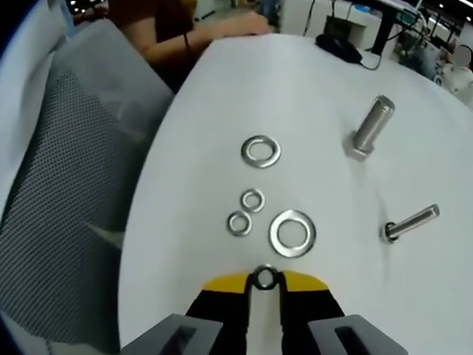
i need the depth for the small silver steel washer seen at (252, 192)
Around 15.2 cm
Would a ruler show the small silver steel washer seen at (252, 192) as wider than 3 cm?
No
